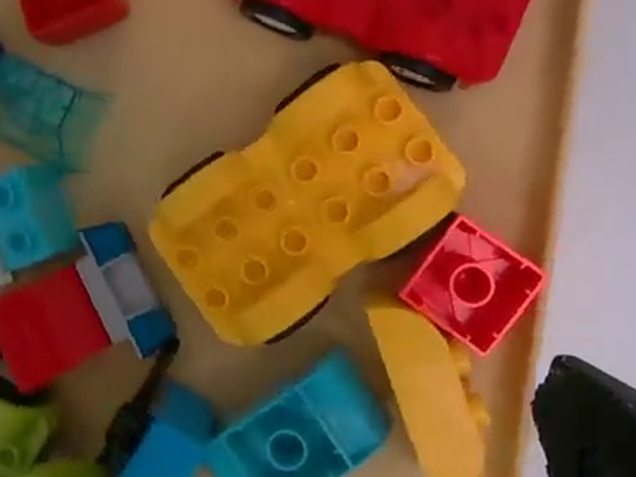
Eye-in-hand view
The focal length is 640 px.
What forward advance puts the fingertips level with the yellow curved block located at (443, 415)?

About 65 millimetres.

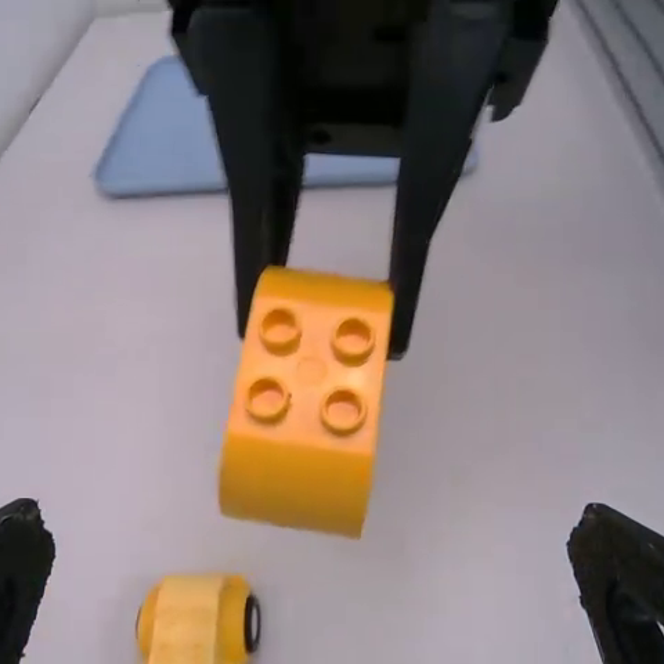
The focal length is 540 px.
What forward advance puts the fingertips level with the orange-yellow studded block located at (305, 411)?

About 24 millimetres.

